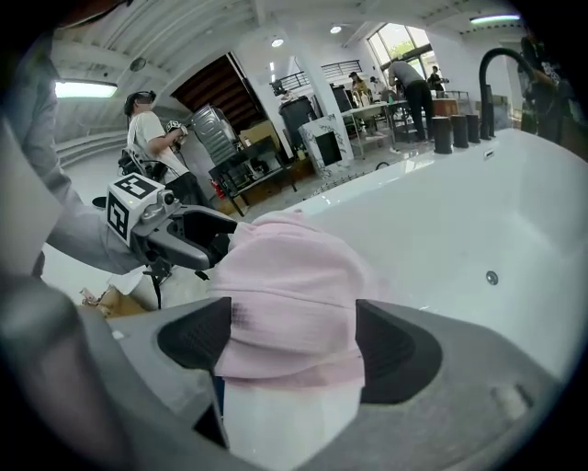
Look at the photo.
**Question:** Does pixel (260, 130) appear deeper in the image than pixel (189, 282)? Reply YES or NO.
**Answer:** YES.

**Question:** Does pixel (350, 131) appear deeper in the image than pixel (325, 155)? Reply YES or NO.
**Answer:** YES.

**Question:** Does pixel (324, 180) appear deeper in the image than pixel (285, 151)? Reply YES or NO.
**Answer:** NO.

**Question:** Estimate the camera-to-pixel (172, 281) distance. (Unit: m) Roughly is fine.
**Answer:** 1.6 m.

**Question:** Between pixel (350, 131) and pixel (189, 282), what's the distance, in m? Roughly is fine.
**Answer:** 3.5 m.

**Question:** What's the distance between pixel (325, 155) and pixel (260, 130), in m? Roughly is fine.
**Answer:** 1.1 m.

